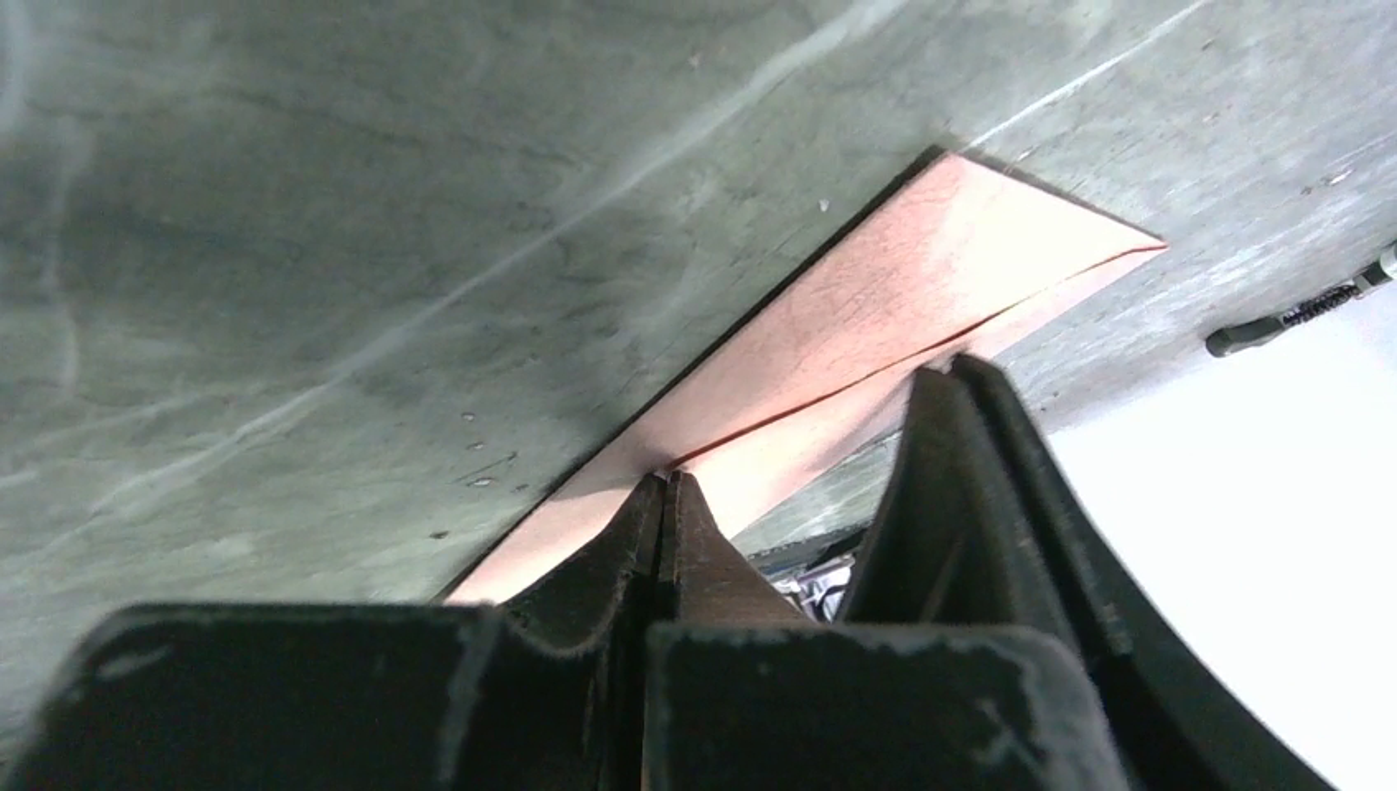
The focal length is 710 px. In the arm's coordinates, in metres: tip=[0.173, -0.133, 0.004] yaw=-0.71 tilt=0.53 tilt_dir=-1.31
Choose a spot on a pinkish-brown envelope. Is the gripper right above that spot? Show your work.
Pinkish-brown envelope: at (977, 254)
Where the gripper would land: (661, 470)
Gap right in the image ≈ 0.056 m
Gap up in the image ≈ 0.050 m
Image right, in the arm's axes = (cos(yaw), sin(yaw)) = (cos(-0.71), sin(-0.71)) = (0.758, -0.652)
Image up, in the arm's axes = (-sin(yaw), cos(yaw)) = (0.652, 0.758)
Move = gap right × image right + gap up × image up = 0.056 × (0.758, -0.652) + 0.050 × (0.652, 0.758) = (0.075, 0.001) m
New position = tip + move = (0.173, -0.133) + (0.075, 0.001) = (0.248, -0.132) m
Distance to move = √(0.075² + 0.001²) = 0.075 m
Lined up (within 0.02 m)? 0.075 ≥ 0.02, so no
